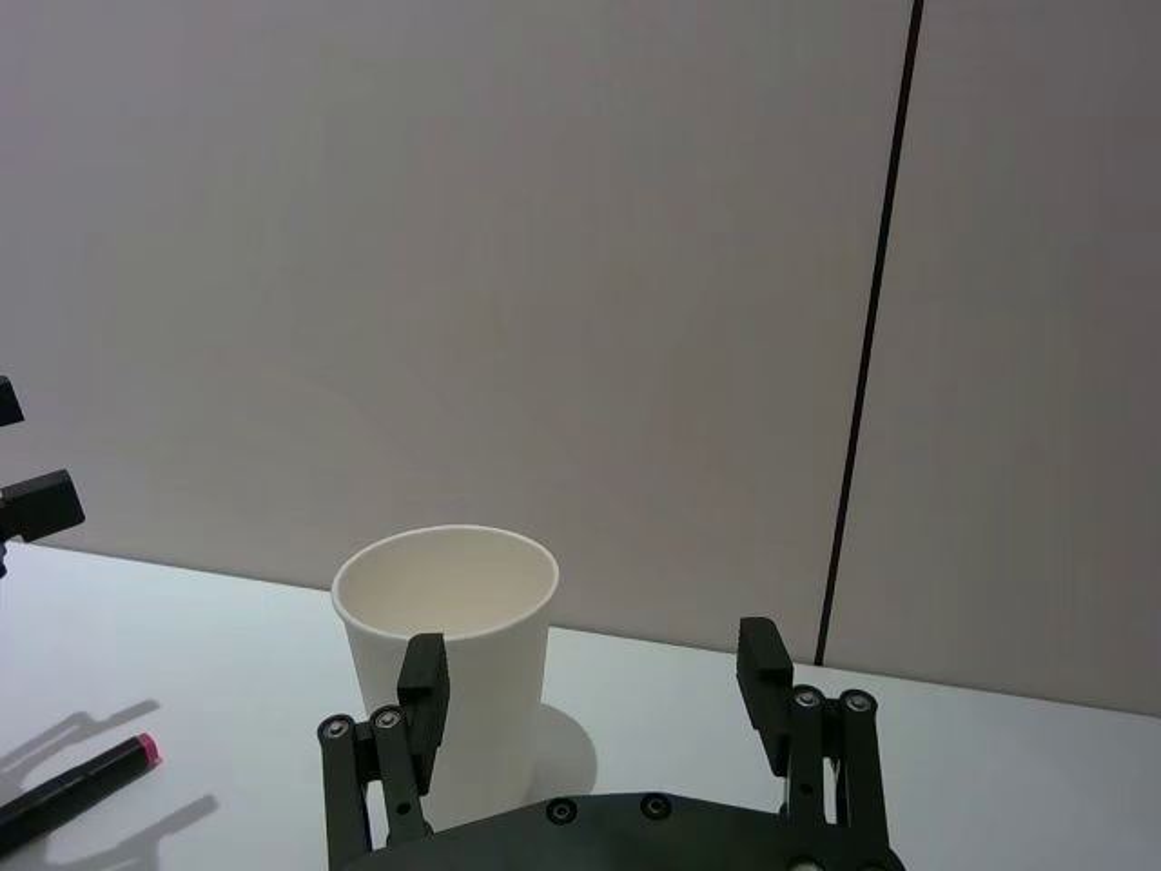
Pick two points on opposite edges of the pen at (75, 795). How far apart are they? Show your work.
Physical size ~ 2.0 cm
Endpoints: (63, 774), (84, 812)
Apparent size = sqrt((84 - 63)**2 + (812 - 774)**2) = 43 px
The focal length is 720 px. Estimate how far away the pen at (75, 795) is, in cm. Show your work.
Depth = focal length * physical size / apparent size = 720 * 2.0 / 43 = 33.5 cm
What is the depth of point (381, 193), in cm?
37.4
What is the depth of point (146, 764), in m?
0.33
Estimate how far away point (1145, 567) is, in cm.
34.0
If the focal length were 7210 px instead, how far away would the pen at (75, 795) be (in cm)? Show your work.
Depth = focal length * physical size / apparent size = 7210 * 2.0 / 43 = 335.3 cm
